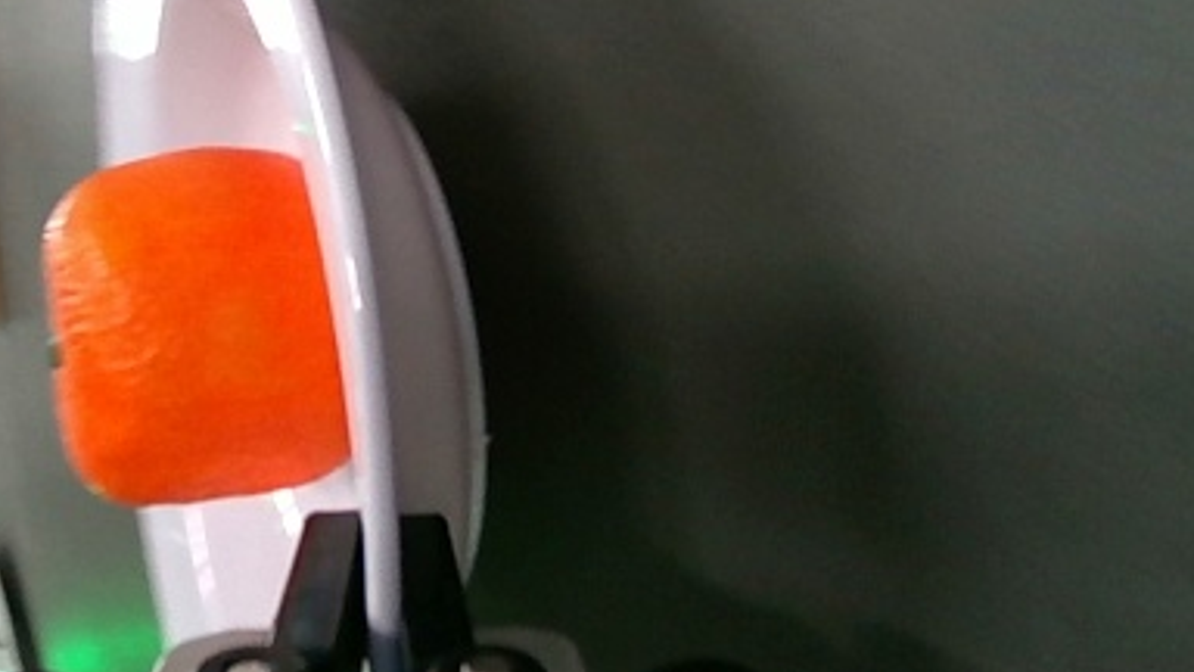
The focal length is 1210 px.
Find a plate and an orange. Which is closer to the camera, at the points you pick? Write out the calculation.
Plate: at (212, 45), depth ≈ 23.9 cm
Orange: at (197, 356), depth ≈ 18.3 cm
Compare the depths: 18.3 < 23.9
Answer: orange
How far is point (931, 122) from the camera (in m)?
0.132
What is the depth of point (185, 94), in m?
0.248
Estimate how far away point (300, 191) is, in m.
0.194
